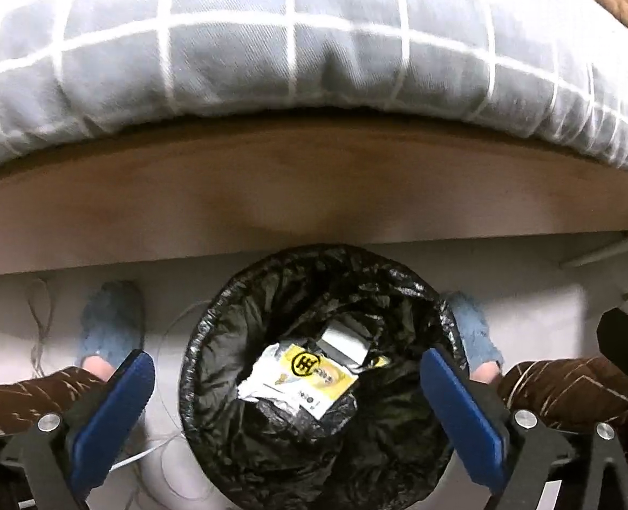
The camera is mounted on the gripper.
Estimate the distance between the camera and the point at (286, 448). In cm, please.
Depth: 40.0 centimeters.

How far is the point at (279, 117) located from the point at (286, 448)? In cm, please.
Around 41.2 centimeters, point to point.

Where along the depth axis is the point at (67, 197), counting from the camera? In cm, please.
Somewhere near 18.2 centimeters.

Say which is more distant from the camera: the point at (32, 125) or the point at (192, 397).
The point at (192, 397) is deeper.

